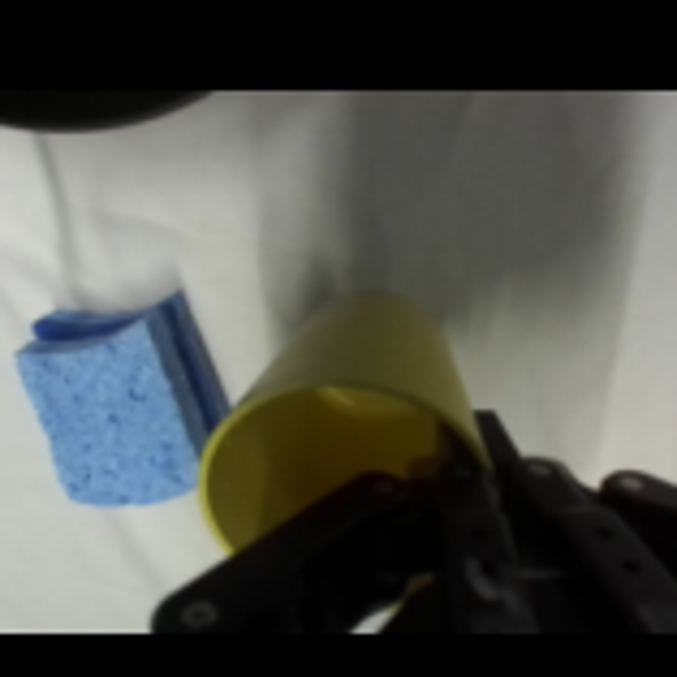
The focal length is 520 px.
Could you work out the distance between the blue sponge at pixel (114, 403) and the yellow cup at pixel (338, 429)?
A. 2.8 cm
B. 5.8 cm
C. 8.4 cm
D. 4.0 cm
C. 8.4 cm
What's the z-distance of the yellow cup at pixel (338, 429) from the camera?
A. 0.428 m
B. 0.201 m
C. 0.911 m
B. 0.201 m
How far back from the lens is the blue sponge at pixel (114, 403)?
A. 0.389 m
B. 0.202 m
B. 0.202 m
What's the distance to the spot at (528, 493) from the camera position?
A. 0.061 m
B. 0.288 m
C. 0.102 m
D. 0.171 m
C. 0.102 m
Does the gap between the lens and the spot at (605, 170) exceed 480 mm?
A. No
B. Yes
A. No
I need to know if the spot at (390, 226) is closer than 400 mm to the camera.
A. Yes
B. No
A. Yes
